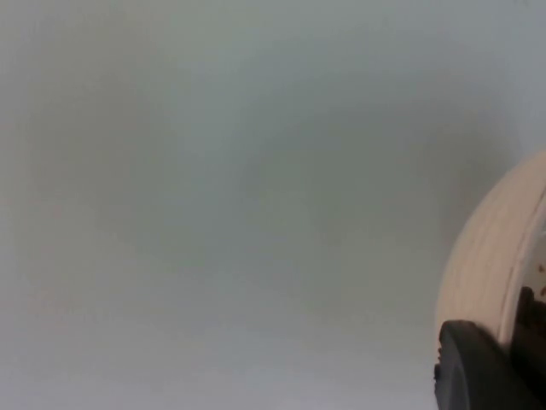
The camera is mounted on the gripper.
**At what distance from the camera does pixel (369, 274) appear? A rough figure will do.**
25 cm

**What's the depth of pixel (347, 93) in this frame? A rough figure will do.**
26 cm

**Does pixel (335, 94) fall at a range of less than 20 cm from the camera? Answer yes or no.**
No

**Find the depth of pixel (304, 250). A rough figure will do.**
25 cm

